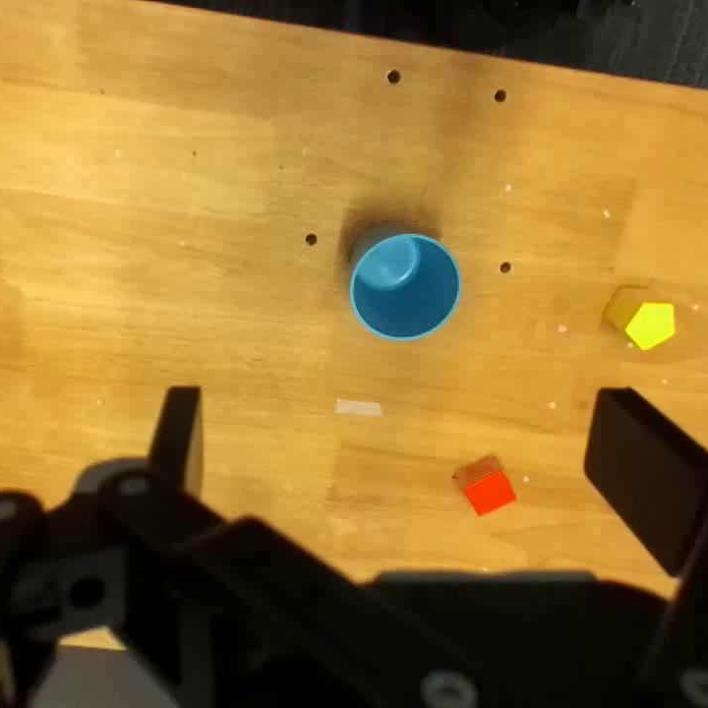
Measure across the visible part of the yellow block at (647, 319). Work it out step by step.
Actual size: about 5.3 cm
Opposite edges: (617, 292), (668, 338)
Size in the image = sqrt((668 - 617)^2 + (338 - 292)^2) = 69 px
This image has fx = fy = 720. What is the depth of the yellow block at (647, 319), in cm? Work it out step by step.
Distance from the camera = focal length * actual size / size in the image = 720 * 5.3 / 69 = 55.3 cm
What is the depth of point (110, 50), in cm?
52.6
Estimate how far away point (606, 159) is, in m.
0.545
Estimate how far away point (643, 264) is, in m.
0.574
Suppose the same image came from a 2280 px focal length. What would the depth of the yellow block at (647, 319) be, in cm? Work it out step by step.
Distance from the camera = focal length * actual size / size in the image = 2280 * 5.3 / 69 = 175.1 cm
